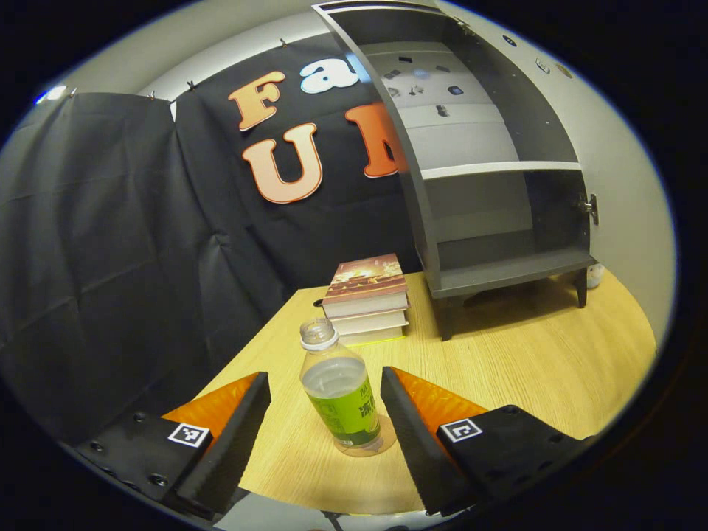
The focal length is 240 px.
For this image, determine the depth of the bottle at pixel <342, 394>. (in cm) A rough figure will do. Depth: 16 cm.
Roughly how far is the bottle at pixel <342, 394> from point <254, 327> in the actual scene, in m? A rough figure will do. They're about 0.88 m apart.
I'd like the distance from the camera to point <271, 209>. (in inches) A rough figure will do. Its depth is about 33 in.
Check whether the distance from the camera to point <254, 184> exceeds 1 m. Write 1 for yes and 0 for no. 0
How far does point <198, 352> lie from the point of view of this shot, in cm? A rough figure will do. I'd estimate 64 cm.
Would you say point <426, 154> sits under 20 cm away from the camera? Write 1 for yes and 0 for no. 0
